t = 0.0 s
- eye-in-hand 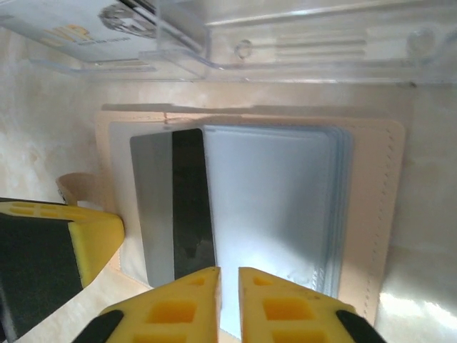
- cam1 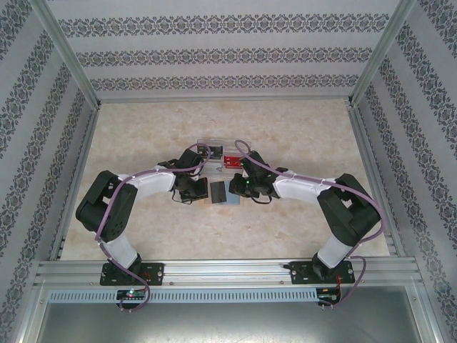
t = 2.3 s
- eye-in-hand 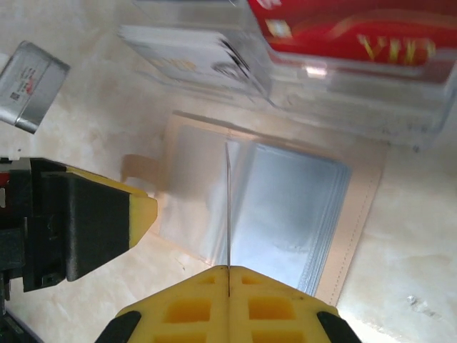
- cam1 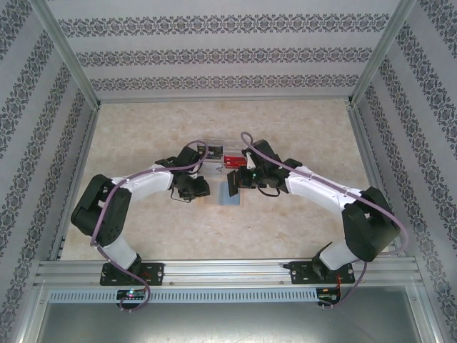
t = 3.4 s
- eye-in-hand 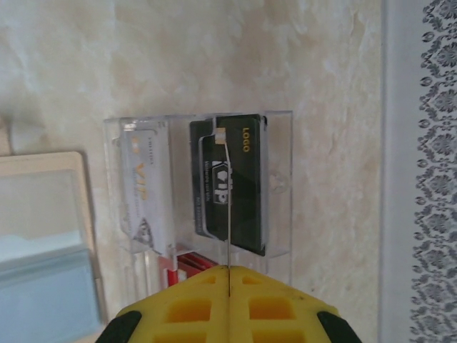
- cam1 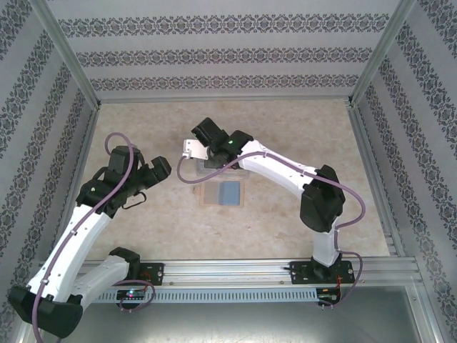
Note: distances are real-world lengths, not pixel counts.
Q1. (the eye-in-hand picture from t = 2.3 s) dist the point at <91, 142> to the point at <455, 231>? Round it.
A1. ~0.30 m

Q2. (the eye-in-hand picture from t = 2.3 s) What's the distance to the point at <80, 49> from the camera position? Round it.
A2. ~0.30 m

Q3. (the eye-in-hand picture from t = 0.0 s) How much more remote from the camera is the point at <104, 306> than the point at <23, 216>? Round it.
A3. ~0.07 m

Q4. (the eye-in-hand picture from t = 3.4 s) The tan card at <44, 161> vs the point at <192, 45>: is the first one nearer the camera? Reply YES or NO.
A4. YES

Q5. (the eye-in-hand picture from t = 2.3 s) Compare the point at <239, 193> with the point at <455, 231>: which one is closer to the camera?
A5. The point at <455, 231>

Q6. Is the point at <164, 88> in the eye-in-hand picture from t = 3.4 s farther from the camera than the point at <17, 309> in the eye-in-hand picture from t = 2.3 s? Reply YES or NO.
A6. NO

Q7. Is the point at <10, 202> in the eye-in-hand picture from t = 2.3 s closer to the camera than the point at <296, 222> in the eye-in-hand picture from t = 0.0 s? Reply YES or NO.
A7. NO

